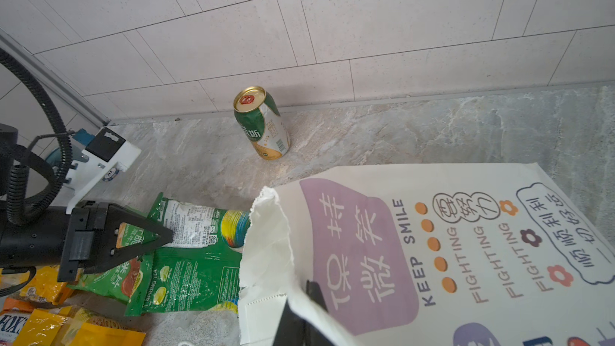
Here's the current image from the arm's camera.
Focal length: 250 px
To spot the paper bag at (460,264) near the end of an edge-to-edge sweep of the photo, should the sweep begin at the left or right edge?
[A] right
[B] left
B
Suppose two copies of the paper bag at (460,264) slid sideways at the same speed in opposite directions. Which way, left or right, is the one that exits the photo last going?
[A] left
[B] right
A
